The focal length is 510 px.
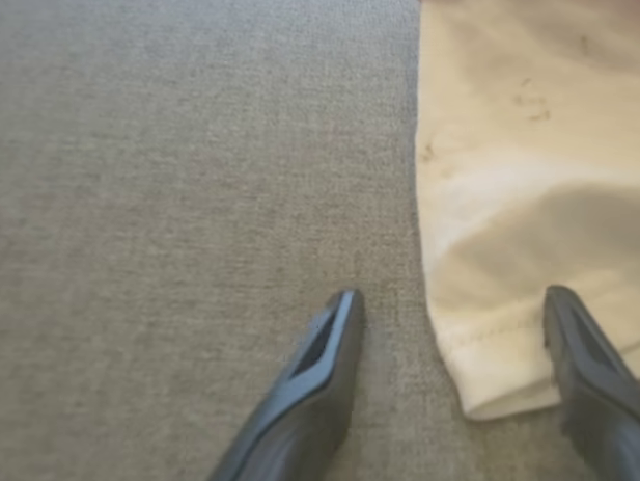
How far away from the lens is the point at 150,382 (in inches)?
4.30

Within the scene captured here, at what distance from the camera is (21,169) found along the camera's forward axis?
5.74 inches

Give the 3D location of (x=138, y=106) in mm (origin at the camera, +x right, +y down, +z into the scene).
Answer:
(-50, -38, 159)

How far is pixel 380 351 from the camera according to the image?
10.7cm

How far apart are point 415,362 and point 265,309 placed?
0.114ft

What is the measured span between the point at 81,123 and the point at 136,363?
0.077 meters

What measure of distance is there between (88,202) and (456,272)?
91 mm

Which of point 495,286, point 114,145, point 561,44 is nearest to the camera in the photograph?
point 495,286

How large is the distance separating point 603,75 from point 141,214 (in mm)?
119

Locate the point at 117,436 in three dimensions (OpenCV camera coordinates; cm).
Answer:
(-3.5, 3.5, 10.3)

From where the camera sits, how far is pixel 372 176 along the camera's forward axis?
13.8 centimetres

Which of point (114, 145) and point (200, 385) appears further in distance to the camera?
point (114, 145)

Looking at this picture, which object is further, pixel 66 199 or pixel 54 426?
pixel 66 199

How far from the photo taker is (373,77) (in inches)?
6.50

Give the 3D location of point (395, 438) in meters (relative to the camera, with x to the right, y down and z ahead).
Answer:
(0.014, 0.038, 0.099)

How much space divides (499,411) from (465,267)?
2.9 cm

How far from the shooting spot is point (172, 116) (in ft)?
0.513

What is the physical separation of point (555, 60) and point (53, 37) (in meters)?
0.156

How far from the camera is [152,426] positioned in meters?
0.104

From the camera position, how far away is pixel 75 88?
0.541ft

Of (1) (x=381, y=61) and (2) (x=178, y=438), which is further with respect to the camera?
(1) (x=381, y=61)

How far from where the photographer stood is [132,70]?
0.170 m

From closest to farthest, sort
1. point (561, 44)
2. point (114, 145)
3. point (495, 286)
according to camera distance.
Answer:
point (495, 286)
point (561, 44)
point (114, 145)
